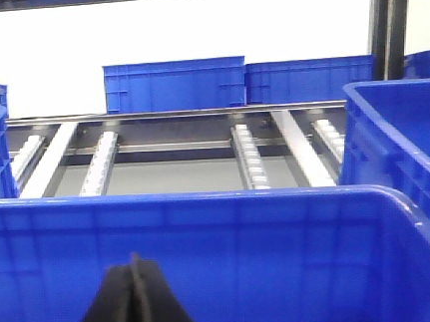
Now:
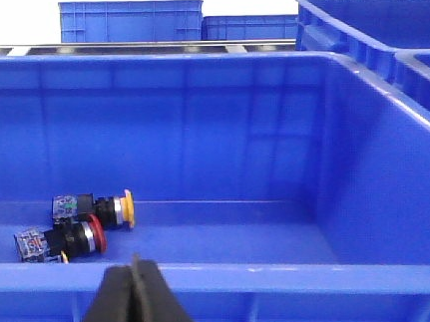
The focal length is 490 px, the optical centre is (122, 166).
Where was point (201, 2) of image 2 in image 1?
[242, 57]
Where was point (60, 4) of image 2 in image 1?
[104, 67]
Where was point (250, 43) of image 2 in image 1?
[297, 107]
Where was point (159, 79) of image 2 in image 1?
[210, 216]
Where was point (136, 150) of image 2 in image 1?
[189, 279]
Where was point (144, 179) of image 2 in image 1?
[198, 306]
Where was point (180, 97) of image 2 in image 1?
[232, 232]
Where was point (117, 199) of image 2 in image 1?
out of view
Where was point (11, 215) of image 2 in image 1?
out of view
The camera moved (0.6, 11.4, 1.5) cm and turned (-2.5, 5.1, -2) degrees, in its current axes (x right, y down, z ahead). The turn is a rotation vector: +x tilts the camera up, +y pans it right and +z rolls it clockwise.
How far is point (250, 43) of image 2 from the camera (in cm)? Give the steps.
Match in image 1: (297, 107)
Lens distortion: small
With the camera's turn undone = (297, 107) rotated by (2.5, -5.1, 2) degrees = (252, 92)
Parallax in y = 92 - 43 = 49 px
Pixels from centre = 92 - 166 = -74 px
Depth = (focal length * move down - pixels from centre * move ahead) / parallax = (490 * 11.4 - (-74) * 1.5) / 49 = (5586 - (-111)) / 49 = 5697 / 49 = 116.3 cm
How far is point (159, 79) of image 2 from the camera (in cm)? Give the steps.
Match in image 1: (210, 216)
Lens distortion: small
With the camera's turn undone = (210, 216) rotated by (2.5, -5.1, 2) degrees = (164, 196)
Parallax in y = 196 - 79 = 117 px
Pixels from centre = 196 - 166 = 30 px
Depth = (focal length * move down - pixels from centre * move ahead) / parallax = (490 * 11.4 - 30 * 1.5) / 117 = (5586 - 45) / 117 = 5541 / 117 = 47.4 cm
